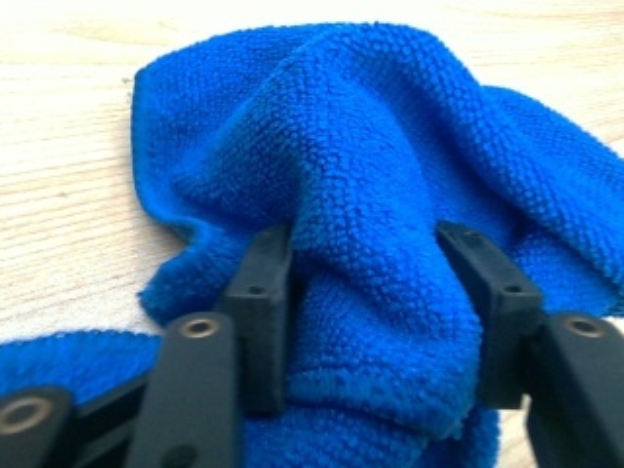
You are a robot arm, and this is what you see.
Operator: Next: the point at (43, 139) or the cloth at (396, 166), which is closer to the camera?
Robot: The cloth at (396, 166).
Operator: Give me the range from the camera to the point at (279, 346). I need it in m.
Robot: Around 0.071 m.
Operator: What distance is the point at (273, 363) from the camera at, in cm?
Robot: Around 7.0 cm.
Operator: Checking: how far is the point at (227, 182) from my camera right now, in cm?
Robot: Around 9.5 cm.
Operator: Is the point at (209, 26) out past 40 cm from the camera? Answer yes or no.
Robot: No.
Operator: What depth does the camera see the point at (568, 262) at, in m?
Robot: Around 0.090 m.
